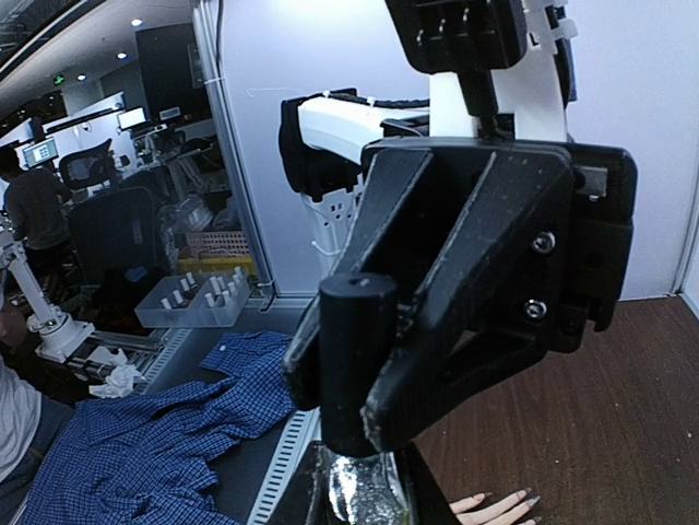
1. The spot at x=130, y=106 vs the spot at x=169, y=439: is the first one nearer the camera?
No
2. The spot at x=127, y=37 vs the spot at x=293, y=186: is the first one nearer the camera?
No
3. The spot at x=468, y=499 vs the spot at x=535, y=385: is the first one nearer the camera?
Yes
